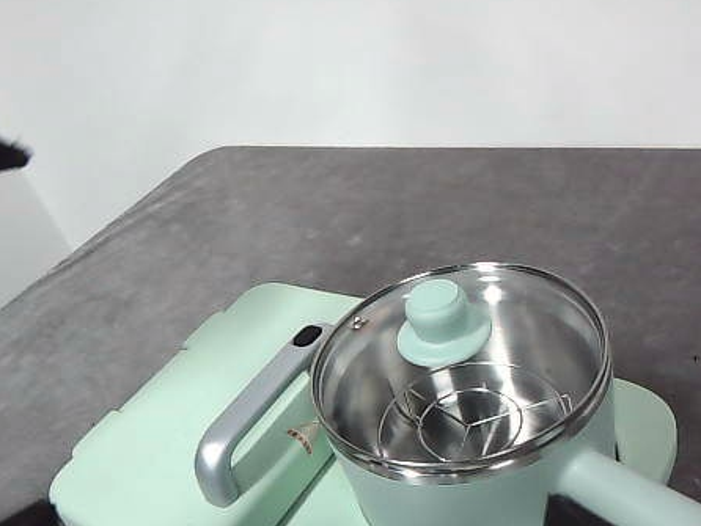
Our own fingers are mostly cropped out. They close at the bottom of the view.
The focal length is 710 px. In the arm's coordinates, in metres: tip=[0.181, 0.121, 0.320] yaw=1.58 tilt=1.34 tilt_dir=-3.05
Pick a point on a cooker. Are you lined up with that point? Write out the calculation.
Cooker: at (162, 463)
Spot straight below the gripper: below the picture
Error right in the picture ≈ -0.171 m
Error up in the picture ≈ 0.263 m
Picture right, in the arm's axes = (cos(yaw), sin(yaw)) = (cos(1.58), sin(1.58)) = (-0.009, 1.000)
Picture up, in the arm's axes = (-sin(yaw), cos(yaw)) = (-1.000, -0.009)
Move = error right * picture right + error up * picture up = -0.171 * (-0.009, 1.000) + 0.263 * (-1.000, -0.009) = (-0.261, -0.173) m
Goal = tip + move = (0.181, 0.121) + (-0.261, -0.173) = (-0.080, -0.052) m
Length of the move = sqrt((-0.261)^2 + (-0.173)^2) = 0.313 m
Lined up (within 0.02 m)? 0.313 >= 0.02, so no
